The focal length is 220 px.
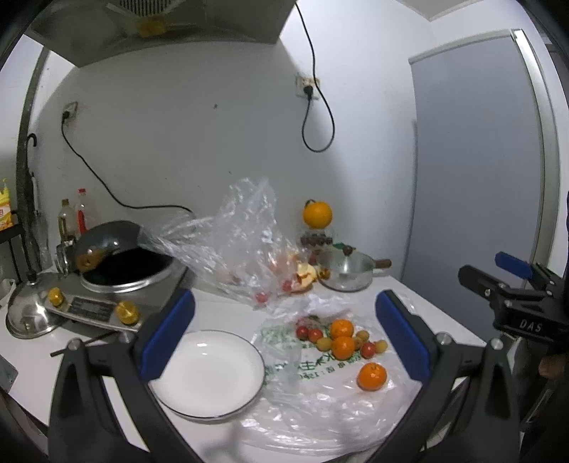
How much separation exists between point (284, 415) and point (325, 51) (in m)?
1.092

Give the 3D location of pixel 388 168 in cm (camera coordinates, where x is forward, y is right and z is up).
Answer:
(84.8, 46.1, 26.8)

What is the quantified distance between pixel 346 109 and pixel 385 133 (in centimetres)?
21.3

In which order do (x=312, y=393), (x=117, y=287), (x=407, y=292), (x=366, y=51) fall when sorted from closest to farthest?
(x=312, y=393) → (x=117, y=287) → (x=407, y=292) → (x=366, y=51)

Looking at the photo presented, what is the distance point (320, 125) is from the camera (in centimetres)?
73.9

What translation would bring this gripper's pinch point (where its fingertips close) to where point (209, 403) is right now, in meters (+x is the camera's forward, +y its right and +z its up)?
(0.083, -0.099, -0.200)

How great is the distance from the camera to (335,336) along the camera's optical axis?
35.0 cm

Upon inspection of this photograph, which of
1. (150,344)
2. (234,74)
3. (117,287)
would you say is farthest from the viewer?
(234,74)

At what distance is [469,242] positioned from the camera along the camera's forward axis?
45.7 cm

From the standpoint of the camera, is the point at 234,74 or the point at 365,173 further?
the point at 365,173

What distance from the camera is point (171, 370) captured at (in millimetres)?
252

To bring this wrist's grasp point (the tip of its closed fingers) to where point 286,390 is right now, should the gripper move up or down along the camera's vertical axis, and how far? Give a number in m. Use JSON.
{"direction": "down", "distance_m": 0.198}

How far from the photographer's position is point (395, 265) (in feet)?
3.236

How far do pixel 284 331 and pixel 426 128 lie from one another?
0.747 metres

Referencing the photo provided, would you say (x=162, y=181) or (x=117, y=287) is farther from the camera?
(x=162, y=181)

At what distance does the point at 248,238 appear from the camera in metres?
0.475

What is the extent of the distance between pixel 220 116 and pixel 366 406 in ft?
2.738

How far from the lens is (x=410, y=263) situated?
709 millimetres

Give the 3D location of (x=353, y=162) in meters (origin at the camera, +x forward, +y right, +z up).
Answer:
(0.803, 0.279, 0.268)

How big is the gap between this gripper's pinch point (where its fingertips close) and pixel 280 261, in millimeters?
389

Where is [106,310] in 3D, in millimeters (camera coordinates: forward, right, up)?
(279, -321, -145)

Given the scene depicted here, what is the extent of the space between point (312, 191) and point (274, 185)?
0.143 m

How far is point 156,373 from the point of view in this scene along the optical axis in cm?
6.1

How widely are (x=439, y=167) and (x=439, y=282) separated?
14.78 inches

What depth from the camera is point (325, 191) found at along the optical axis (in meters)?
0.804

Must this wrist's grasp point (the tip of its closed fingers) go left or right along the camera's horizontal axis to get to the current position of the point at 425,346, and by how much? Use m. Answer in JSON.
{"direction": "right", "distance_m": 0.054}

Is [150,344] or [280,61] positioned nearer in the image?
[150,344]
